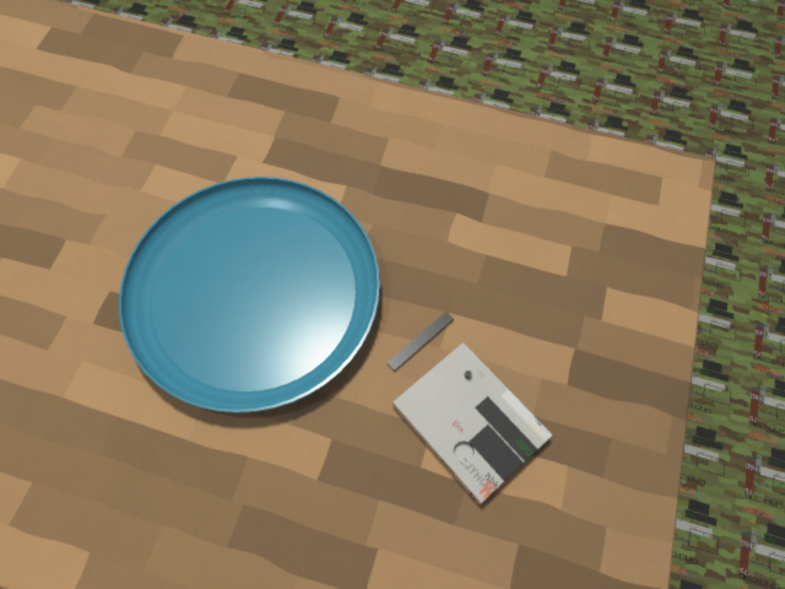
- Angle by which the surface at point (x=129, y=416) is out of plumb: 90°
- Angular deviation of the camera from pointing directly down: 24°
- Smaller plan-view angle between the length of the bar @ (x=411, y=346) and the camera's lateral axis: 42°
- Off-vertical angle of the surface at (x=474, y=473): 90°
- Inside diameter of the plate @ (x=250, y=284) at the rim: 9.8in
